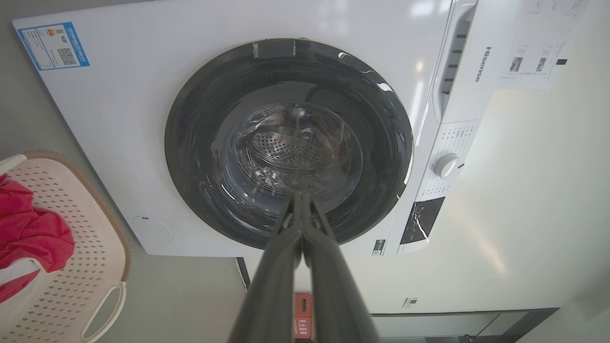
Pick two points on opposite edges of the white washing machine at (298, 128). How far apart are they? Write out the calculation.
True span ≈ 79.0 cm
Edge pixels: (70, 128), (476, 128)
Apparent span = 476 - 70 = 406 px
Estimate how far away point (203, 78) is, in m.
0.36
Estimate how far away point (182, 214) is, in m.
0.56
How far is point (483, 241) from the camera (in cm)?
94.9
